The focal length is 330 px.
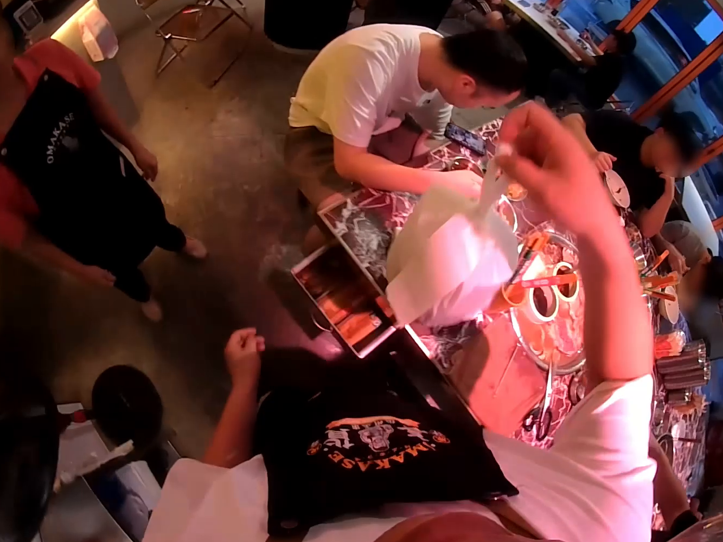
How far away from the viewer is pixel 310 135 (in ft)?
3.340

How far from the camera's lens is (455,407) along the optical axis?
0.746 m

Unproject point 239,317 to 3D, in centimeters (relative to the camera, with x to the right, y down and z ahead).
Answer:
(-56.1, 21.3, 145.6)

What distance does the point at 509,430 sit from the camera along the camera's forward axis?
729 mm

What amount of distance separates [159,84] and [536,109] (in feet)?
7.487

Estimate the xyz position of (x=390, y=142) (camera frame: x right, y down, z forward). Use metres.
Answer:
(0.111, -0.481, 1.182)

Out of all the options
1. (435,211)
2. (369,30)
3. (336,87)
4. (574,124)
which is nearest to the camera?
(435,211)

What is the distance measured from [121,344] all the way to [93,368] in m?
0.216

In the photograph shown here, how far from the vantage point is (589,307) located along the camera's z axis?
0.301m

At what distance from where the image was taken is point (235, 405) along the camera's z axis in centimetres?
51.1

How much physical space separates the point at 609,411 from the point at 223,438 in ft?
1.805

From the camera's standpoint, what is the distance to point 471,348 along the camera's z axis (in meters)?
0.774

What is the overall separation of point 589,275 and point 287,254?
4.681 feet

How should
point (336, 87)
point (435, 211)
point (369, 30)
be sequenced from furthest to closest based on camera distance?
point (336, 87)
point (369, 30)
point (435, 211)

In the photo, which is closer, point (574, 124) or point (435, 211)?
point (435, 211)

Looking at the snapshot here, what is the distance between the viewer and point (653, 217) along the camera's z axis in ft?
3.656

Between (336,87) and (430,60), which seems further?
(336,87)

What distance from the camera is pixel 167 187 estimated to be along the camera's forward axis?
1.549 metres

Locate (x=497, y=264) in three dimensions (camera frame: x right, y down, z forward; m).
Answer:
(0.158, -0.008, 0.365)

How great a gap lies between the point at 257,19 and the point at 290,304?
2.143 m

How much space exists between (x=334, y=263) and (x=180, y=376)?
41.60 inches

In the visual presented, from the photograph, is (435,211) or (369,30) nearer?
(435,211)

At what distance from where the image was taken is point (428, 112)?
3.492 feet
